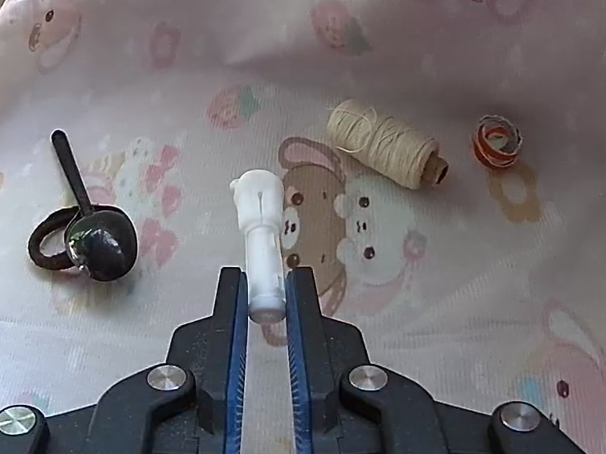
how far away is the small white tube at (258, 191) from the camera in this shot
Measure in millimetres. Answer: 144 mm
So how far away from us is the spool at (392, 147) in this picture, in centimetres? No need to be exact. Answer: 19 cm
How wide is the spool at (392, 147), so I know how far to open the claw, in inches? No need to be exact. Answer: 1 in
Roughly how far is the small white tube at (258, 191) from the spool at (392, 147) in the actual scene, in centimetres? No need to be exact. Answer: 7 cm
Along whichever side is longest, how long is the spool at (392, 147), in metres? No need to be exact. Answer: 0.06 m
